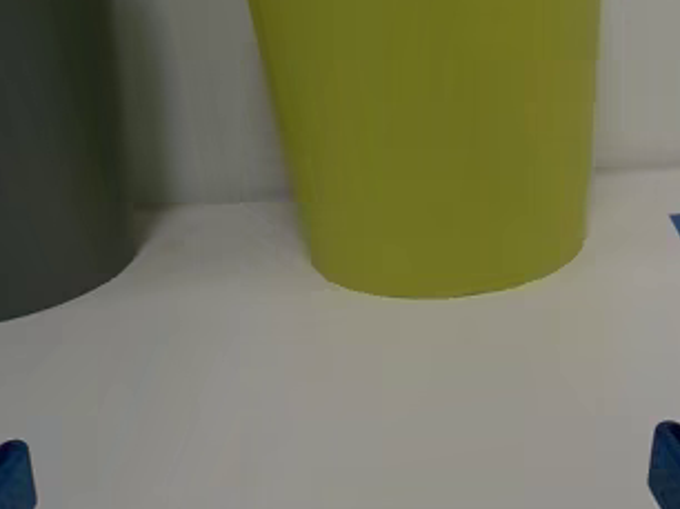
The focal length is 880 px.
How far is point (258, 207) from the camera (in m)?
0.60
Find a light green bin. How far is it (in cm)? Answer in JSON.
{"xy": [425, 21], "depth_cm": 38.4}
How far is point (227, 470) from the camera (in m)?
0.32
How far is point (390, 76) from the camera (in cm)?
39.8
